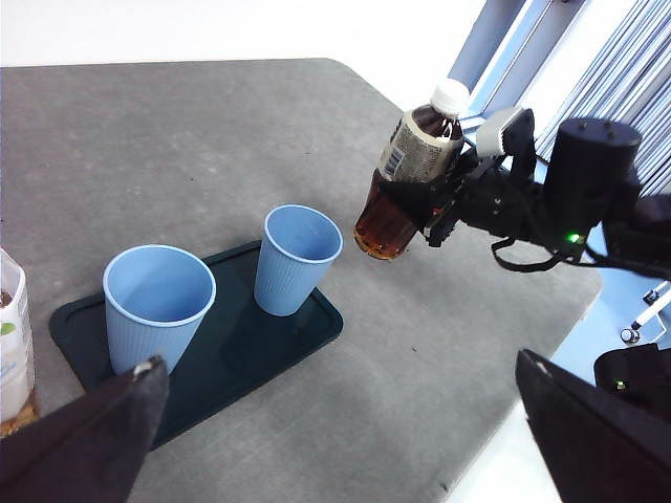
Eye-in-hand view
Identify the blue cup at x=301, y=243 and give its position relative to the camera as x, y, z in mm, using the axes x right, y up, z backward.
[-47, 10, -534]
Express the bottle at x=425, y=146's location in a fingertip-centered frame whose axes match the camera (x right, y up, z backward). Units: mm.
[82, 137, -359]
